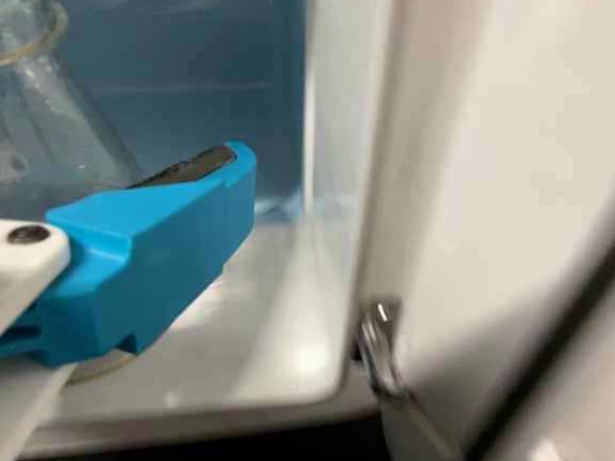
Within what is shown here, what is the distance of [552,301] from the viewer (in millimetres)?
74

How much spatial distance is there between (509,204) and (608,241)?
0.63 inches

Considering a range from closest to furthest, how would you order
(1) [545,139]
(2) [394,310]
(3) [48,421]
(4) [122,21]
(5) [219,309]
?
1. (1) [545,139]
2. (2) [394,310]
3. (3) [48,421]
4. (5) [219,309]
5. (4) [122,21]

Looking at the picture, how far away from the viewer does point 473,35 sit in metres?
0.072

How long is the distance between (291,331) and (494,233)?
4.26 inches

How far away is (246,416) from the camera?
164 mm

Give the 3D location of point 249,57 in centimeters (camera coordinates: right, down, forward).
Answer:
(-3.3, -9.8, 26.5)

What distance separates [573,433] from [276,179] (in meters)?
0.172

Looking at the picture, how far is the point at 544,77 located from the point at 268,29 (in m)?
0.219

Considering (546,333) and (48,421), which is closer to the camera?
(546,333)

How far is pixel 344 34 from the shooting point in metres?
0.103

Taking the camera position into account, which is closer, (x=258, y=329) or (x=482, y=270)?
(x=482, y=270)

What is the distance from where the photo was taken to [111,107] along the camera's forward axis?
270 mm

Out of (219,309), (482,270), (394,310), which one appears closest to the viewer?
(482,270)

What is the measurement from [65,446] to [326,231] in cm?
11.9

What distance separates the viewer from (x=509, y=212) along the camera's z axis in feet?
0.250

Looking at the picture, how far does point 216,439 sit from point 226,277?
0.061m

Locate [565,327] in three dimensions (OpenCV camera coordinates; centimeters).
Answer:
(4.1, 1.5, 7.5)

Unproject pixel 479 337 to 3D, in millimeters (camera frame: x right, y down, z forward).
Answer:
(34, 21, 93)

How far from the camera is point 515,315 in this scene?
3.23 inches

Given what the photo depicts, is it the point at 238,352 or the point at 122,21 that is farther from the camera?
the point at 122,21

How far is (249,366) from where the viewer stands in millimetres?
166

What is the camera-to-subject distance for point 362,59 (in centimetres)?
9.0
